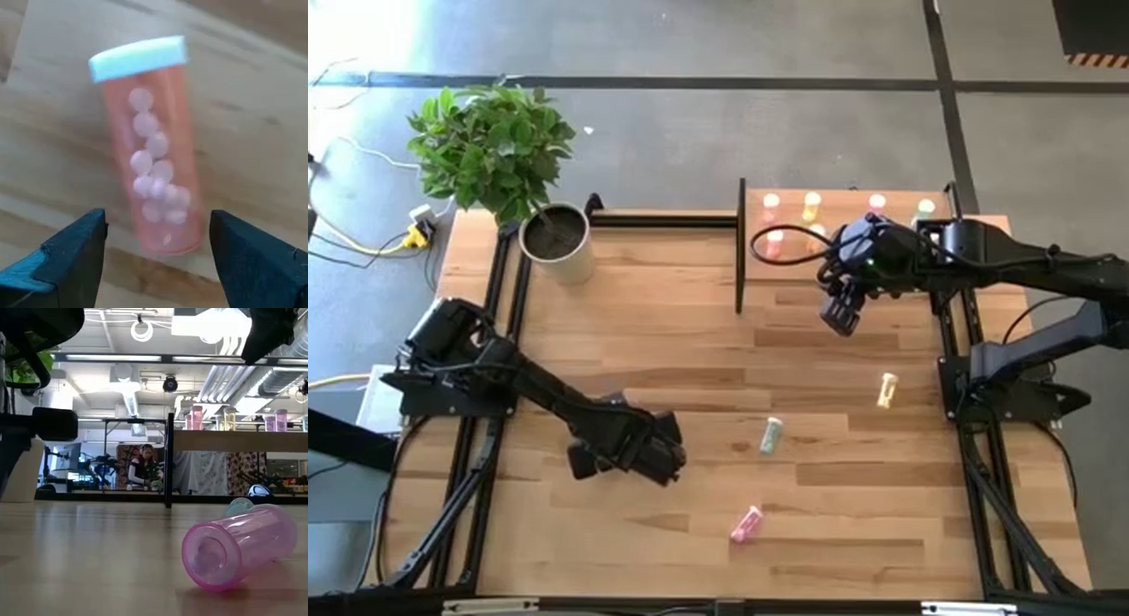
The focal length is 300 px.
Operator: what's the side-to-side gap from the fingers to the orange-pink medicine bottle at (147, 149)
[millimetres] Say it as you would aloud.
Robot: six millimetres left
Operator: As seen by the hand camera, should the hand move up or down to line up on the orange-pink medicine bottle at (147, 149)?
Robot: up
